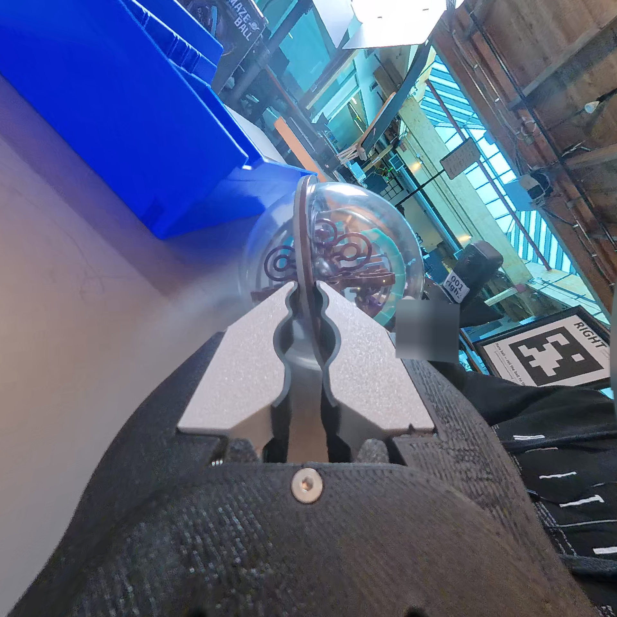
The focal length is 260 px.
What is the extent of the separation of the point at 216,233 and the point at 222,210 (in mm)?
43

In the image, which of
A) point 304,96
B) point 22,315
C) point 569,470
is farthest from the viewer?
point 304,96

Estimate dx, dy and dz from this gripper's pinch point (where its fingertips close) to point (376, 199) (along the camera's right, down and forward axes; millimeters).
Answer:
(47, -60, 24)

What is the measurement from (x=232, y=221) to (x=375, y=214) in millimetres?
214

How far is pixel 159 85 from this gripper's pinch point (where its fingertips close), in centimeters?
14.9

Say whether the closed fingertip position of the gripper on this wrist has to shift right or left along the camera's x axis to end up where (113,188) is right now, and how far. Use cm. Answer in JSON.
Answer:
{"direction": "left", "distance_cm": 15.0}

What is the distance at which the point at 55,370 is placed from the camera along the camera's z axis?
0.388 ft

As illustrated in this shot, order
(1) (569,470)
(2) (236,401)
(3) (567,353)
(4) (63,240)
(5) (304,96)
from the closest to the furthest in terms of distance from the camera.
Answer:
1. (2) (236,401)
2. (4) (63,240)
3. (1) (569,470)
4. (3) (567,353)
5. (5) (304,96)

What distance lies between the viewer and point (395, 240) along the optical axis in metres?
0.17

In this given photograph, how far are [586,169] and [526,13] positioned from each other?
7.239 feet

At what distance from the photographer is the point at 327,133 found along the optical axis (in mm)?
4671

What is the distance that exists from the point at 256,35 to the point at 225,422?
534mm

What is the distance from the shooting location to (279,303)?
11.2cm

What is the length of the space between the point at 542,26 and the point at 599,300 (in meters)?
4.24

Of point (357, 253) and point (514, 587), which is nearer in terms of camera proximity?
point (514, 587)

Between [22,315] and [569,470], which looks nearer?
[22,315]

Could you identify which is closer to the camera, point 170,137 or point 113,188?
point 170,137

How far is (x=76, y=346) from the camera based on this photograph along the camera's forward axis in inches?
5.09

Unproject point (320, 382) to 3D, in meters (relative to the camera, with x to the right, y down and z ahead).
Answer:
(0.013, 0.080, 0.280)

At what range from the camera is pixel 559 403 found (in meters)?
0.37

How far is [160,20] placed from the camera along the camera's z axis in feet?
0.90

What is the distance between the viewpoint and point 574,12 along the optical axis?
8.890 feet

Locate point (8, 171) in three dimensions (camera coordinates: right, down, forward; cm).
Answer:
(-17.4, -7.9, 15.0)

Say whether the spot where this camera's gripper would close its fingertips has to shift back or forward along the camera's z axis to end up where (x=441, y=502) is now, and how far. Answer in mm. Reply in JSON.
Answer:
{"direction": "back", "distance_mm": 105}

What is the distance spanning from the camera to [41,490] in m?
0.10

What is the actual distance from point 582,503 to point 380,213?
349mm

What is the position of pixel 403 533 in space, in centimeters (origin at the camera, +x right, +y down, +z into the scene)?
(1.6, 3.8, 4.4)
